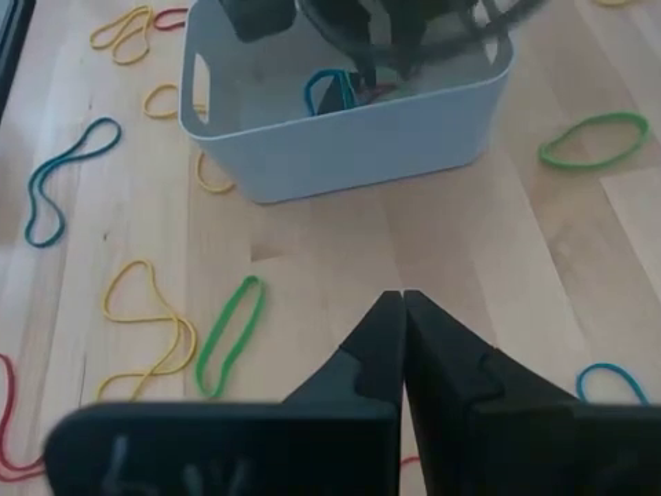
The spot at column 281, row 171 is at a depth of 283 millimeters.
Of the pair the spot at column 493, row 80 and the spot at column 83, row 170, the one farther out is the spot at column 83, row 170.
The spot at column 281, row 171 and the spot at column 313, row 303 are 85 millimeters apart.
